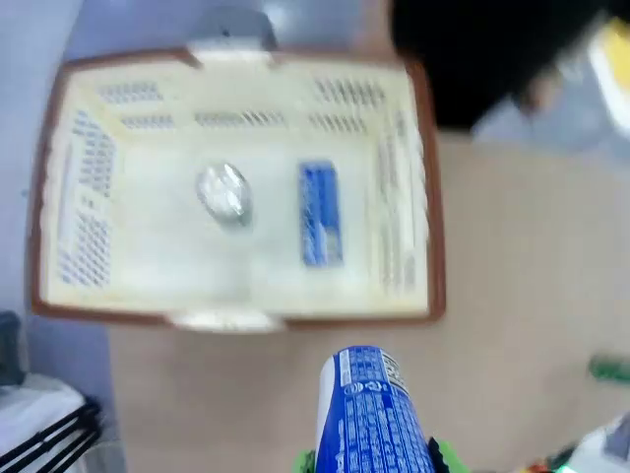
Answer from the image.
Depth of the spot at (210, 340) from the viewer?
around 49.5 centimeters
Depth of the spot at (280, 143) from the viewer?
around 46.1 centimeters
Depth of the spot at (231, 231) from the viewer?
around 47.3 centimeters
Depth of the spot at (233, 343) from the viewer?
around 50.5 centimeters
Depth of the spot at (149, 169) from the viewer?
around 42.8 centimeters
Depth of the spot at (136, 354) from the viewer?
around 47.1 centimeters
